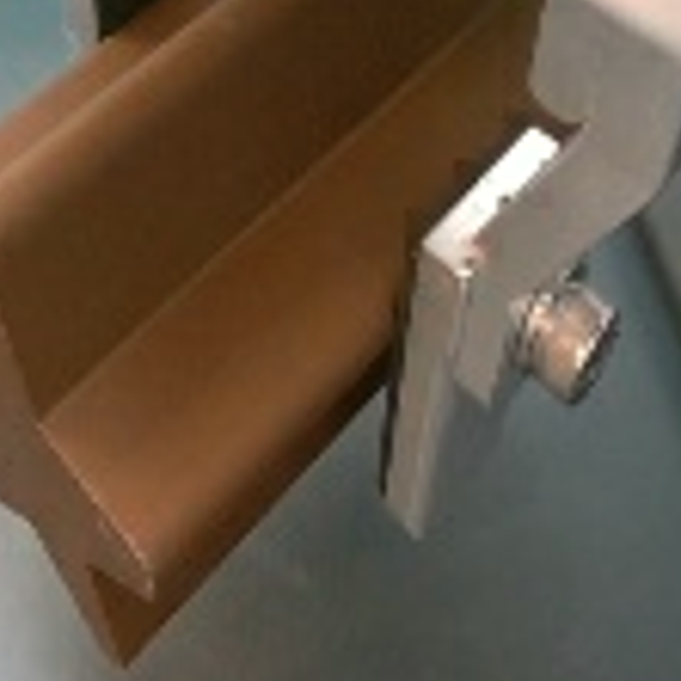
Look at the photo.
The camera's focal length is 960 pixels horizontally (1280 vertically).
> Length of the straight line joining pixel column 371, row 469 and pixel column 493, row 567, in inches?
It comes to 1.1 inches.
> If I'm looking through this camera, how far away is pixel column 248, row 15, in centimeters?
The camera is 12.9 centimeters from pixel column 248, row 15.
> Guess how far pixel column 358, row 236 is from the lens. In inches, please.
5.4 inches.
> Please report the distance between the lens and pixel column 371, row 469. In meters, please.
I'd estimate 0.192 meters.
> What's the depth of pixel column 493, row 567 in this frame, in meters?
About 0.184 meters from the camera.
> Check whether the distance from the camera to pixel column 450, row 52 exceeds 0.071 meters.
Yep
